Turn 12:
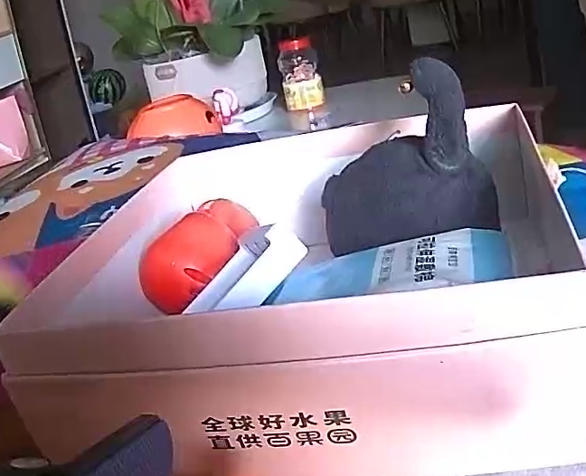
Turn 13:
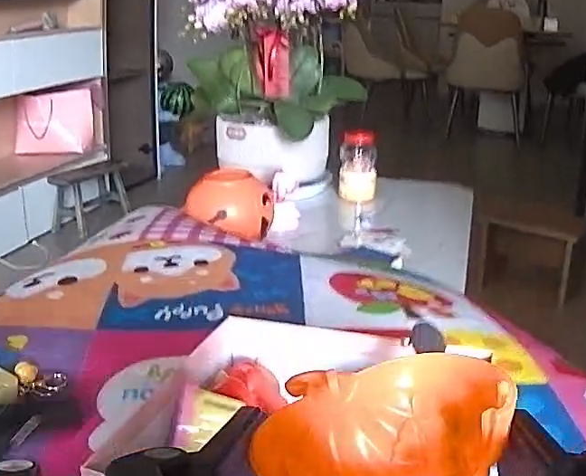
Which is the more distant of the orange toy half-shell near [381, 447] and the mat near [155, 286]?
The mat is the farther one.

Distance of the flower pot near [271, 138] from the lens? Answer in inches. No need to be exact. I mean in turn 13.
I'd say 54 in.

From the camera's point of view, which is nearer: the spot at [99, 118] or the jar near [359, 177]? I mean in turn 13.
The jar near [359, 177], it seems.

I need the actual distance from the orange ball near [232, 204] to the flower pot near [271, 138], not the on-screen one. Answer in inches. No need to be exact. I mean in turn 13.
Close to 14 in.

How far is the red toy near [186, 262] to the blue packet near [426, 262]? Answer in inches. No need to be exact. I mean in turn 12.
~5 in

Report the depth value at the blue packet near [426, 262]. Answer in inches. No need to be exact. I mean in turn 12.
Somewhere near 9 in.

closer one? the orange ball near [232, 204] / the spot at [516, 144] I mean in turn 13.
The orange ball near [232, 204], it seems.

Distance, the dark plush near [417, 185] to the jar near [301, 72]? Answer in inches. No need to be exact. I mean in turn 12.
Estimated: 43 in.

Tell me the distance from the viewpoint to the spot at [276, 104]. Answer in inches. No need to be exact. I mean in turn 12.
That's 55 in.

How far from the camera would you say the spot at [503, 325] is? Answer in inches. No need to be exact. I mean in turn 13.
It's about 25 in away.

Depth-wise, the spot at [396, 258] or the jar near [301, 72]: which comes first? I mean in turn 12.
Pretty sure it's the spot at [396, 258].

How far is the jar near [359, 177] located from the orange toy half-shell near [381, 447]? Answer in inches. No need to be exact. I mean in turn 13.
~52 in

